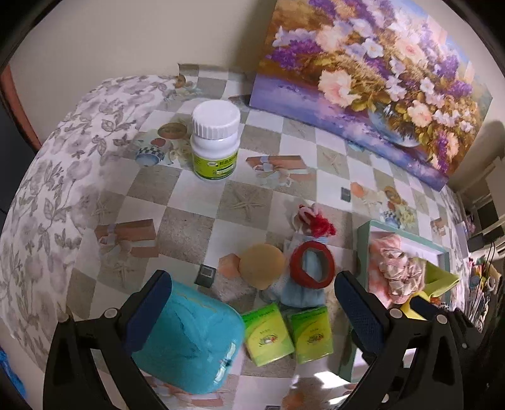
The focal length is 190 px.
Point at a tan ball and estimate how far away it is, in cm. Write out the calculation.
Location: (262, 264)
Edges: (244, 280), (279, 249)
Size in pixels = √((279 − 244)² + (280 − 249)²) = 47 px
Real size ≈ 5.1 cm
Distance from the camera = focal length × real size / size in pixels = 190 × 5.1 / 47 = 20.6 cm
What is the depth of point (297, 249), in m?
0.21
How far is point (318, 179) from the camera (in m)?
0.29
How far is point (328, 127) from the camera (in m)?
0.34
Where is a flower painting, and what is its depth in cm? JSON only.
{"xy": [374, 73], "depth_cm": 22.8}
